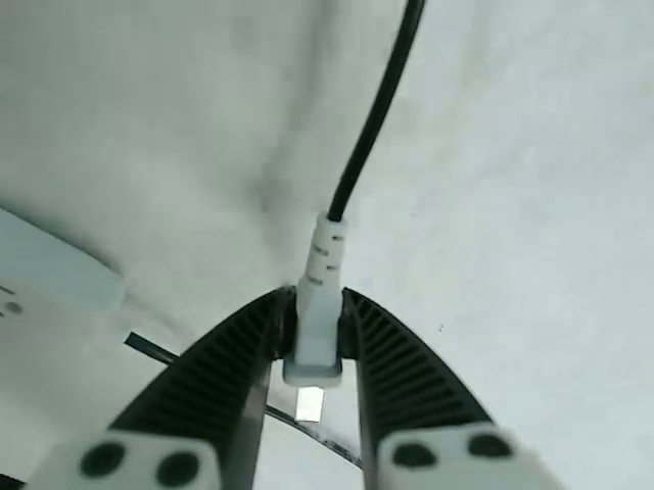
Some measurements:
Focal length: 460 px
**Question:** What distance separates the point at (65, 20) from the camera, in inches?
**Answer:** 4.3 inches or so.

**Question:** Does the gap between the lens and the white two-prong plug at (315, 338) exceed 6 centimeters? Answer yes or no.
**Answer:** yes

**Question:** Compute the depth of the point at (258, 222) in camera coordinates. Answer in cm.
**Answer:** 13.6 centimeters or so.

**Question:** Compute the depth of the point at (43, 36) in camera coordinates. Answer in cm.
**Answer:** Close to 11.1 centimeters.

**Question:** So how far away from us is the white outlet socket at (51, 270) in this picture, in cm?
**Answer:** Its depth is about 13.2 centimeters.

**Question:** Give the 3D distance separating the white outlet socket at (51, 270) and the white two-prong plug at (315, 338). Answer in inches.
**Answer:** It comes to 3.1 inches.

